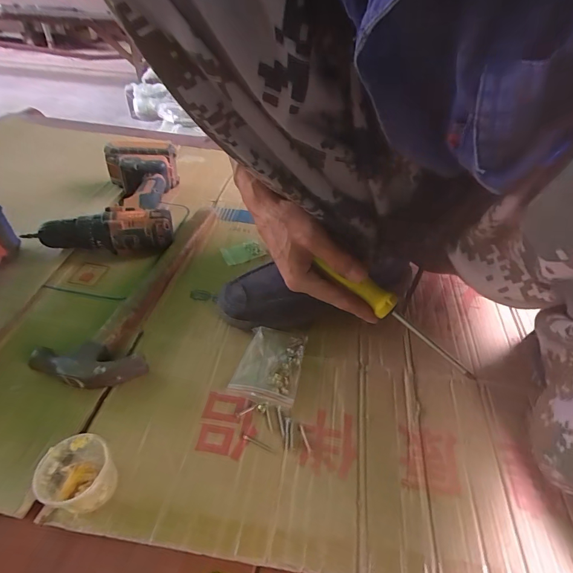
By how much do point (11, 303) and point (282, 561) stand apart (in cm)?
40.9

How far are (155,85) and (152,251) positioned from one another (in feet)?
7.508

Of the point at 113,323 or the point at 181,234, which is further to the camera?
the point at 181,234

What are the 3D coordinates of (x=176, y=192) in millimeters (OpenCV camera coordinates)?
(-208, -178, 693)

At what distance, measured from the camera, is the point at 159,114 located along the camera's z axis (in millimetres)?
2288

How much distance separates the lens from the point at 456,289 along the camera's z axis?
50.4 cm

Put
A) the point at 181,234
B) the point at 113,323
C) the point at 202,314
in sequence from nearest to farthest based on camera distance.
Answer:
the point at 113,323, the point at 202,314, the point at 181,234

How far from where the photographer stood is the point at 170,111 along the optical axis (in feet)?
7.119

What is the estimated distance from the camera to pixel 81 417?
1.156 feet

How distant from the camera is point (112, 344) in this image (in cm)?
40.0

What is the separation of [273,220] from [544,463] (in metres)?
0.294

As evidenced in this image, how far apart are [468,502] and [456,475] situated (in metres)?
0.022

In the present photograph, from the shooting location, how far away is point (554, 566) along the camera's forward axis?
0.283m

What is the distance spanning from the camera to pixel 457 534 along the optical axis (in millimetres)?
297

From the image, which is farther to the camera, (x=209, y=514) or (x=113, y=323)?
(x=113, y=323)

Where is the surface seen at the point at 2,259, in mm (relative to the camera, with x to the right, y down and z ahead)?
(-373, -35, 481)

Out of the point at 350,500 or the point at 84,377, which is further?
the point at 84,377

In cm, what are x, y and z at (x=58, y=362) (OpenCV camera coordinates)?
(-22.9, 7.6, 36.8)

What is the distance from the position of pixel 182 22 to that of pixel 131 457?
33.3 cm

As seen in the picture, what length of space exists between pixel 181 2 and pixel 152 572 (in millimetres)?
367

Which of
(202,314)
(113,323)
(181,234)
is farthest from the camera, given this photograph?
(181,234)

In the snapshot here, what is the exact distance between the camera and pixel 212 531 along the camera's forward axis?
0.290 m

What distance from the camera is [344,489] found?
1.036 feet
